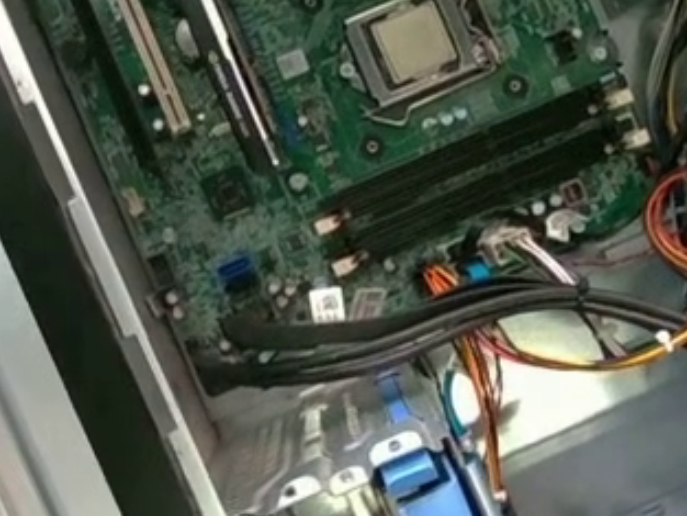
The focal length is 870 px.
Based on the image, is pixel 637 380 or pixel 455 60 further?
pixel 637 380

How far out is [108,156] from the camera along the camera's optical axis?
0.41 metres

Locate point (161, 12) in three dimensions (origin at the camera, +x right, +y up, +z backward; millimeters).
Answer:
(-86, 117, -406)

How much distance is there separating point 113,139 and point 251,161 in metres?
0.10

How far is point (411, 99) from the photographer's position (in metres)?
0.41

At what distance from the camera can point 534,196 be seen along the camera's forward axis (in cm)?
41.7

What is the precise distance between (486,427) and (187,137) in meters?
0.19

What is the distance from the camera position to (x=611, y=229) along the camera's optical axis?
420 millimetres

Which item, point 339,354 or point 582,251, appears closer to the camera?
point 339,354

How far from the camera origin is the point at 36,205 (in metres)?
0.26

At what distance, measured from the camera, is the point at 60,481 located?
0.44 meters

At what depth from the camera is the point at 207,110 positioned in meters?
0.41

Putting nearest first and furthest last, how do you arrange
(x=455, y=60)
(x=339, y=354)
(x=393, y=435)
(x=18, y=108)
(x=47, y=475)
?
(x=18, y=108) < (x=393, y=435) < (x=339, y=354) < (x=455, y=60) < (x=47, y=475)

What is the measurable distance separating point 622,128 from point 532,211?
5.7 cm

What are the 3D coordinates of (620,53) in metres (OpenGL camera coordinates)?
(0.139, 0.103, -0.430)

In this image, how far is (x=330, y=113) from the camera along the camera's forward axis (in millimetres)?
415

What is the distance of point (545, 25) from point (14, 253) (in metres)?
0.28

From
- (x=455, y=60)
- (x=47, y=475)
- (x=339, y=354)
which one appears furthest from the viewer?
(x=47, y=475)

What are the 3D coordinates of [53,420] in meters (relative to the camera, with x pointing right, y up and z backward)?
(-0.145, -0.081, -0.440)

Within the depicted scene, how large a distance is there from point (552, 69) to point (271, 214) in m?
0.15

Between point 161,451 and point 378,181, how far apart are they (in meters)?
0.19

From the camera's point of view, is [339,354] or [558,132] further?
[558,132]

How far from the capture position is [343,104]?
415mm
